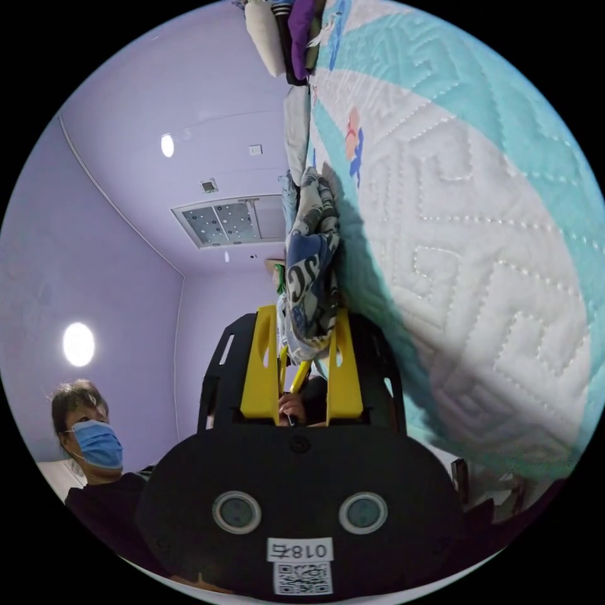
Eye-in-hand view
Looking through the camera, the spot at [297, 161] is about 0.46 m away.
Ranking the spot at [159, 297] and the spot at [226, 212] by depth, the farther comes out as the spot at [159, 297].
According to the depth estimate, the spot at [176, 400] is 2.39 m from the camera.
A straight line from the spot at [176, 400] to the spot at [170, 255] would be 2.48 m long.
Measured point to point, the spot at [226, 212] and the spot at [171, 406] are 3.20 m apart.
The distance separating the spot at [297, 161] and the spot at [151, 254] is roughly 2.91 m.
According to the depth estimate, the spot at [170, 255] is 2.41 m from the camera.
